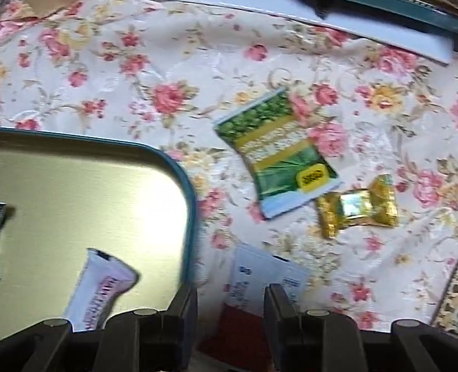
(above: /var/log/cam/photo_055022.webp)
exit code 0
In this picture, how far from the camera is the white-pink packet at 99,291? Approximately 0.232 m.
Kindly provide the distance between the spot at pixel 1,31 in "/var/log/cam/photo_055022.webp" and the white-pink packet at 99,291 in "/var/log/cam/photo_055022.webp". My estimate is 0.220 m.
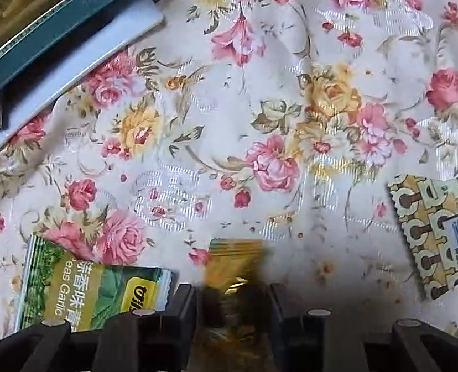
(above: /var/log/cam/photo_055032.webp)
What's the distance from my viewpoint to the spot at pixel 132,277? Close to 0.166 m.
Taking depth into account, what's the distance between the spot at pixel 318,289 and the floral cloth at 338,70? Somewhere around 0.102 m.
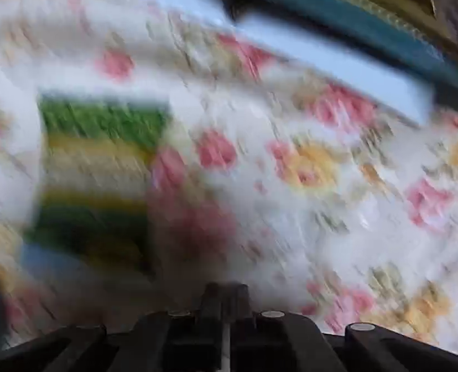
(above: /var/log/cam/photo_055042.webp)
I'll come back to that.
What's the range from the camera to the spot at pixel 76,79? Depth: 0.157 m.
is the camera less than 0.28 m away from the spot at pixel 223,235 Yes.
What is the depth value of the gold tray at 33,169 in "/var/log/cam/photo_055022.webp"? 0.261 m, roughly.
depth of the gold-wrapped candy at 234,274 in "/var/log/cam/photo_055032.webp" 0.166 m.
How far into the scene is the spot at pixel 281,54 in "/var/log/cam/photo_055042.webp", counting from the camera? Depth: 0.161 m.
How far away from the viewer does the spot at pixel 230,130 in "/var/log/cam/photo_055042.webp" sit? I'd estimate 0.171 m.
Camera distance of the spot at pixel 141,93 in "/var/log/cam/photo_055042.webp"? Estimated at 0.164 m.
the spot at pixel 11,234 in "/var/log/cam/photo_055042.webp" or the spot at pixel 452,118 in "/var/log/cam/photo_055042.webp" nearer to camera Going with the spot at pixel 11,234 in "/var/log/cam/photo_055042.webp".
